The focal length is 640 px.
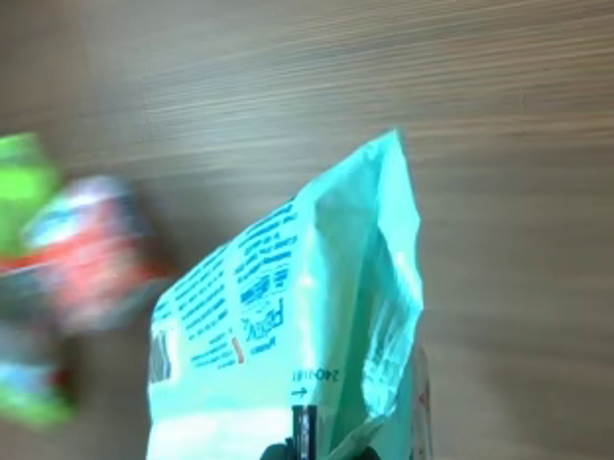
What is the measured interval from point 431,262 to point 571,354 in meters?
0.066

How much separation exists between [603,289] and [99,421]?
275 millimetres

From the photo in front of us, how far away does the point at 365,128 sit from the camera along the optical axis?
0.964 ft

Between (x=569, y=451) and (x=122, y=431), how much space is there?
0.767 ft

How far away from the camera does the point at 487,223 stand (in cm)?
25.9

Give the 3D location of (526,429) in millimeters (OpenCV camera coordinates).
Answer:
(84, 77, 241)

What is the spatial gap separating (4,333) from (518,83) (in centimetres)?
31.3

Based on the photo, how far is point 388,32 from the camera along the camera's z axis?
29.3 cm

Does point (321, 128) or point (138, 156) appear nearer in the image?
point (321, 128)

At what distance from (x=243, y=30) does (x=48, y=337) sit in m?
0.207

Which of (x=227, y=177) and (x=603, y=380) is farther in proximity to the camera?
(x=227, y=177)

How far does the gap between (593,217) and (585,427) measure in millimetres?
78

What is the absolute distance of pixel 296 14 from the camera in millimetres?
323

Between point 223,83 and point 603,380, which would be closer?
point 603,380

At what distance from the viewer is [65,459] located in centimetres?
37.3

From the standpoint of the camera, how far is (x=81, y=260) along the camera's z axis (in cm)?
34.0

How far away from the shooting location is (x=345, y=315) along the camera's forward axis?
0.290 ft

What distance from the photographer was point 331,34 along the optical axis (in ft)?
1.016

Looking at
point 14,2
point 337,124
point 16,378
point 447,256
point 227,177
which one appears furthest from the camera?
point 14,2

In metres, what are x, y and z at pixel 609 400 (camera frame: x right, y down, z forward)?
(0.110, 0.062, 0.227)

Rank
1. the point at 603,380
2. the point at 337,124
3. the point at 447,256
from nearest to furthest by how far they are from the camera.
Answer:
the point at 603,380 → the point at 447,256 → the point at 337,124

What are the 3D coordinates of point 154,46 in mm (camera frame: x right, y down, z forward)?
(-88, -107, 375)

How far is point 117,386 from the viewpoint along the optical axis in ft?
1.176
